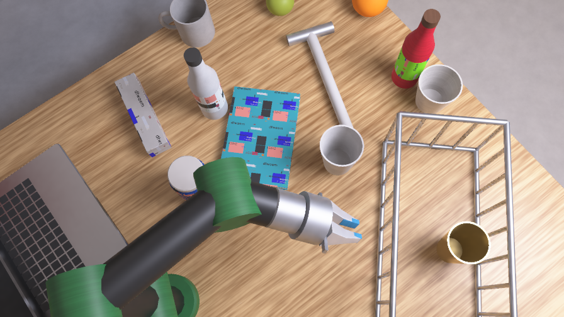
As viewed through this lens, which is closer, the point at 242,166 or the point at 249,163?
the point at 242,166

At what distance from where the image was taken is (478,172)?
38.32 inches

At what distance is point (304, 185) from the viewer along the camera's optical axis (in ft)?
3.253

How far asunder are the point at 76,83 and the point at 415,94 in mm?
773

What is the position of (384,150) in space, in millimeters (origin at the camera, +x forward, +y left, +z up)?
(995, -218, 18)

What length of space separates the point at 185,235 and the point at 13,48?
2.309 ft

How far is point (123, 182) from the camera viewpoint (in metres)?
1.009

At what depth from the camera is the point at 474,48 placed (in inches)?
79.95

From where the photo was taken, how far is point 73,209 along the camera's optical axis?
0.983 meters

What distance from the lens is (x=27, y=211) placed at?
0.985 m

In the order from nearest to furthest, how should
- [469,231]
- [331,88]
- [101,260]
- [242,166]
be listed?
[242,166]
[469,231]
[101,260]
[331,88]

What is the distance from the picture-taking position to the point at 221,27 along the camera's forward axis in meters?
1.116

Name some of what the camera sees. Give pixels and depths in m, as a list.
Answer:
- hammer [322, 65]: 1.047 m
- cup [464, 244]: 0.922 m
- box [143, 115]: 1.011 m
- bottle [416, 51]: 0.910 m

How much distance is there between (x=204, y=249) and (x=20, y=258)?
0.373 meters

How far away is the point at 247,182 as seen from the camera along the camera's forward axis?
0.694 meters

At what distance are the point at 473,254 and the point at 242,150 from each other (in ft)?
1.639

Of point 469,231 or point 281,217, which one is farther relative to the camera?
point 469,231

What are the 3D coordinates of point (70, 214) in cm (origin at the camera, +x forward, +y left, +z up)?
(97.9, 44.0, -11.7)
